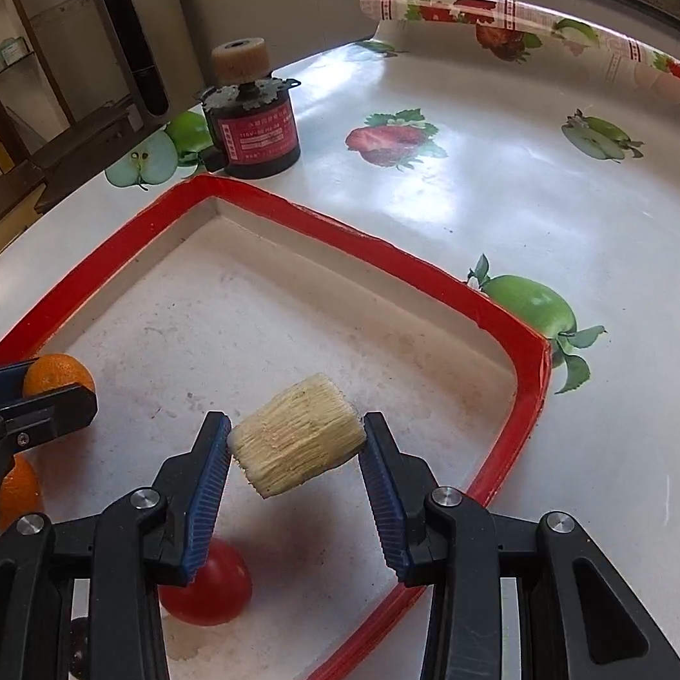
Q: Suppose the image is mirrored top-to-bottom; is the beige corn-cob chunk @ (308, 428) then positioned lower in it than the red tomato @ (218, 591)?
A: yes
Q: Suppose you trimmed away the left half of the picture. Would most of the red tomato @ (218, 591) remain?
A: no
